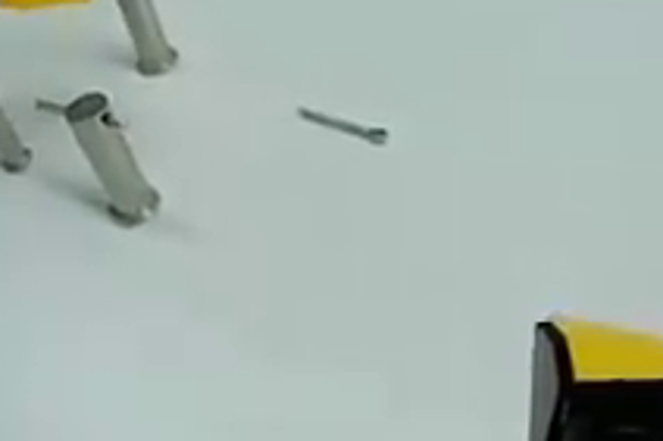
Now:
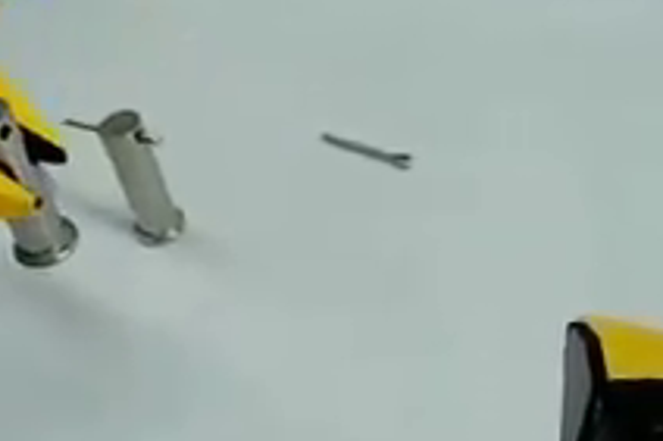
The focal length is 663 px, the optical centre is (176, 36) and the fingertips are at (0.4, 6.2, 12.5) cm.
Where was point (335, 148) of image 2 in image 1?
[312, 123]
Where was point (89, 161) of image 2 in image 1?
[59, 143]
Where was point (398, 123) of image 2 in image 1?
[376, 93]
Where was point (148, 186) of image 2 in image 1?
[120, 167]
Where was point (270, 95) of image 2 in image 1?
[251, 64]
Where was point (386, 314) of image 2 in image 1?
[357, 298]
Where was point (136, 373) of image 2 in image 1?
[113, 354]
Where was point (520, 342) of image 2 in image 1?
[493, 330]
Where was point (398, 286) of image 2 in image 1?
[370, 268]
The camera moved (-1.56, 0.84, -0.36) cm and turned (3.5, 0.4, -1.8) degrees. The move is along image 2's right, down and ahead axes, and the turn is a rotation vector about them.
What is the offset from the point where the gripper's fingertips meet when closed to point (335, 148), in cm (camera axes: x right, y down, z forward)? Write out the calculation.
Same point in image 1: (312, 123)
Lens distortion: small
With the camera's turn undone = (312, 123) rotated by (-3.5, -0.4, 1.8) degrees = (305, 169)
Parallax in x = 305 - 335 = -30 px
Pixels from centre = 305 - 176 = 129 px
Depth = (focal length * move right - pixels from centre * move ahead) / parallax = (663 * (-1.56) - 129 * (-0.36)) / (-30) = (-1034.28 - (-46.44)) / (-30) = -987.84 / (-30) = 32.9 cm
Right of the camera ~ 8.1 cm
Down from the camera ~ 5.7 cm
Offset = (right, down, depth) - fingertips = (8.1, 5.7, 32.9) - (0.4, 6.2, 12.5) = (7.7, -0.5, 20.4) cm
Between the fingers? no
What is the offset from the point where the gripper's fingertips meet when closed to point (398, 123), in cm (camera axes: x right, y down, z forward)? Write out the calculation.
Same point in image 1: (376, 93)
Lens distortion: too large to triangulate
Depth ~ 32.5 cm
Right of the camera ~ 11.4 cm
Down from the camera ~ 4.5 cm
Offset = (right, down, depth) - fingertips = (11.4, 4.5, 32.5) - (0.4, 6.2, 12.5) = (11.0, -1.7, 20.0) cm
Between the fingers? no
